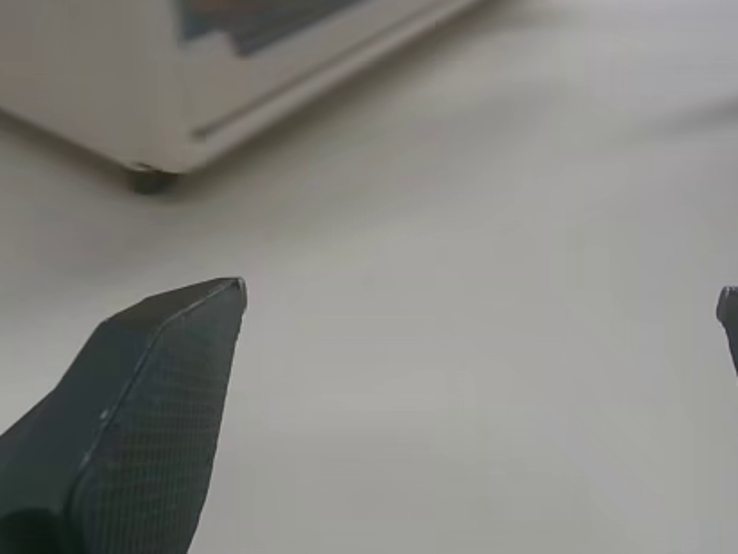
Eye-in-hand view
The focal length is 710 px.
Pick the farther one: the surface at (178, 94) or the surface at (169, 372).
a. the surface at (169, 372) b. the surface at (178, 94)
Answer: b.
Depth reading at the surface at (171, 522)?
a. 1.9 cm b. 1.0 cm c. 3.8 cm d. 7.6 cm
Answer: d.
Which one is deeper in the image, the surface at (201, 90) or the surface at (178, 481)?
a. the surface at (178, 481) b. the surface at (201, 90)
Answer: b.
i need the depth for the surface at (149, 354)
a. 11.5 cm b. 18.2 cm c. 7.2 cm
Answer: c.
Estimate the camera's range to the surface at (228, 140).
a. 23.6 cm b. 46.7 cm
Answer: a.
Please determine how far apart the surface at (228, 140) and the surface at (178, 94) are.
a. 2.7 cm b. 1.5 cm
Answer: a.
